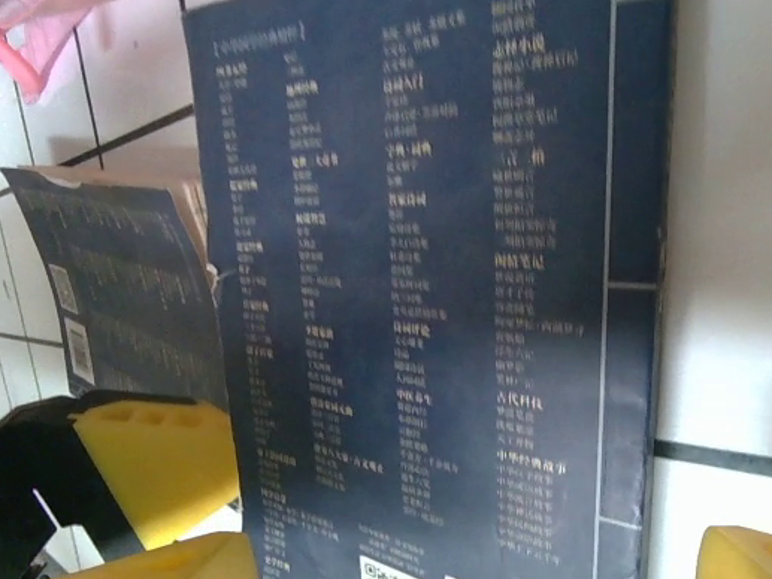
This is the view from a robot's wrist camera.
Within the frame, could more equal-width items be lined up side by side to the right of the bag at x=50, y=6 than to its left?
yes
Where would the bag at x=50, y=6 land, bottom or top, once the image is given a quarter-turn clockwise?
top
